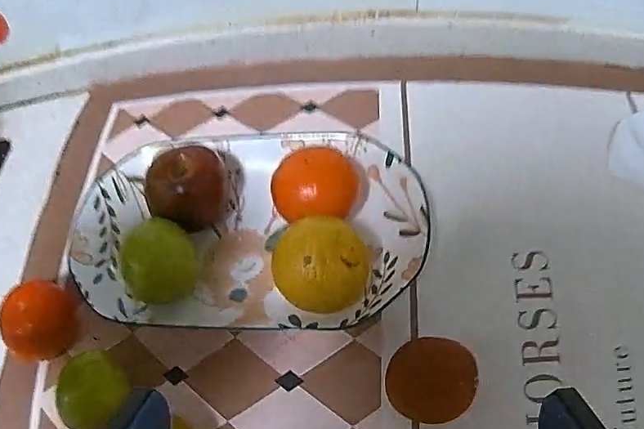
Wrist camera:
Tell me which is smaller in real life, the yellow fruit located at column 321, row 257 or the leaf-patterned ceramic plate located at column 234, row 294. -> the yellow fruit
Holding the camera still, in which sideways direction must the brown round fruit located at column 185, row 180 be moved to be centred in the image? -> right
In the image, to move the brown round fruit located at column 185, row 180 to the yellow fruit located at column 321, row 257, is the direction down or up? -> down
